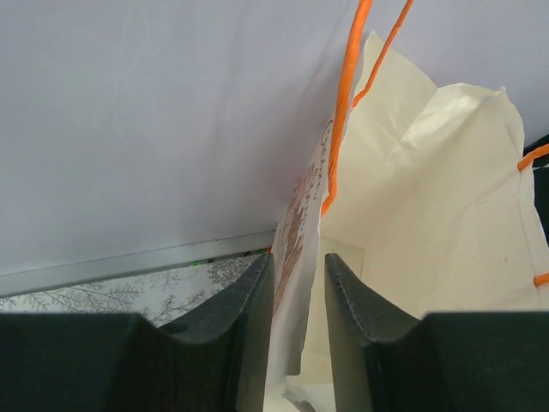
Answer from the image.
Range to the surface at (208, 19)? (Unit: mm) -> Close to 197mm.
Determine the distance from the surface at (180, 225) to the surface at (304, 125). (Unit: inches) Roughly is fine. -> The distance is about 7in.
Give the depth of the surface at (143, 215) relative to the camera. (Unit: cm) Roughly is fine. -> I'd estimate 35cm.
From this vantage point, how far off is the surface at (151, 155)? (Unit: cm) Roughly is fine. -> About 28cm.
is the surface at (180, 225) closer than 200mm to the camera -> Nope
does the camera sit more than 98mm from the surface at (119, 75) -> Yep
